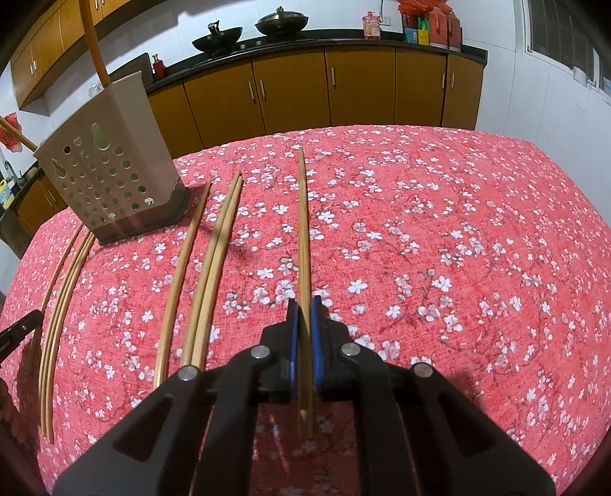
<question>Estimate how far from the lens the point at column 345, row 94 is. (Unit: cm)</question>
<answer>109.5 cm</answer>
<question>Estimate the camera's range to the point at column 141, row 362. (Unit: cm)</question>
<answer>11.3 cm</answer>
<question>Which is nearer in depth, the point at column 271, row 250 or the point at column 354, row 62?</question>
<answer>the point at column 271, row 250</answer>
<question>Along the viewing direction, how far away is the point at column 191, row 273? (Unit: cm)</question>
<answer>15.7 cm</answer>
<question>Say the depth of the point at column 448, row 237. (Unit: cm)</question>
<answer>15.3 cm</answer>
